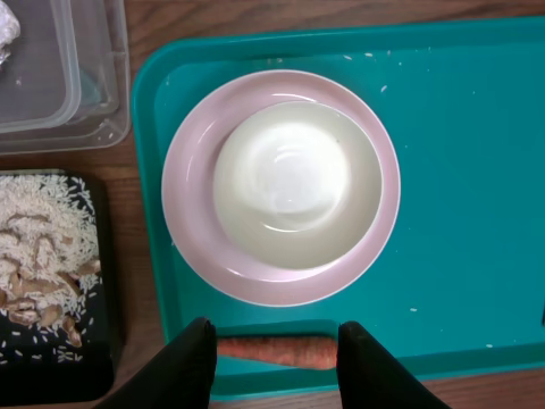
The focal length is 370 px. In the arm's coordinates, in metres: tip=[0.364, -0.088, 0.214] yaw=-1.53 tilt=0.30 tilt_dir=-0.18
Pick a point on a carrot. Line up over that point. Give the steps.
Carrot: at (308, 352)
Spot straight below the gripper: (259, 205)
Gap right in the image ≈ 0.042 m
Gap up in the image ≈ -0.125 m
Image right, in the arm's axes = (cos(yaw), sin(yaw)) = (cos(-1.53), sin(-1.53)) = (0.041, -0.999)
Image up, in the arm's axes = (-sin(yaw), cos(yaw)) = (0.999, 0.041)
Move = gap right · image right + gap up · image up = 0.042 · (0.041, -0.999) + (-0.125) · (0.999, 0.041) = (-0.123, -0.047) m
Goal = tip + move = (0.364, -0.088) + (-0.123, -0.047) = (0.241, -0.135) m
Length of the move = √((-0.123)² + (-0.047)²) = 0.132 m
Lined up to begin with (within 0.02 m)? 0.132 ≥ 0.02, so no
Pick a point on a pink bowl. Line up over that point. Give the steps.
Pink bowl: at (262, 284)
Spot straight below the gripper: (259, 205)
Gap right in the image ≈ 0.003 m
Gap up in the image ≈ -0.067 m
Image right, in the arm's axes = (cos(yaw), sin(yaw)) = (cos(-1.53), sin(-1.53)) = (0.041, -0.999)
Image up, in the arm's axes = (-sin(yaw), cos(yaw)) = (0.999, 0.041)
Move = gap right · image right + gap up · image up = 0.003 · (0.041, -0.999) + (-0.067) · (0.999, 0.041) = (-0.067, -0.006) m
Goal = tip + move = (0.364, -0.088) + (-0.067, -0.006) = (0.297, -0.094) m
Length of the move = √((-0.067)² + (-0.006)²) = 0.067 m
Lined up to begin with (within 0.02 m)? 0.067 ≥ 0.02, so no
